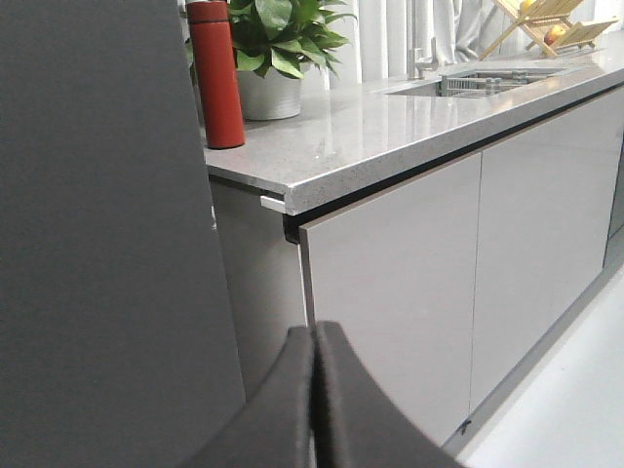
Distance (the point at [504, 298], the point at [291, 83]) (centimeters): 73
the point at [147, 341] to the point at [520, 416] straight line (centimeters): 115
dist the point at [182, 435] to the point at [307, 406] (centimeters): 49
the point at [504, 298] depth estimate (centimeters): 118
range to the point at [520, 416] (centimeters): 128
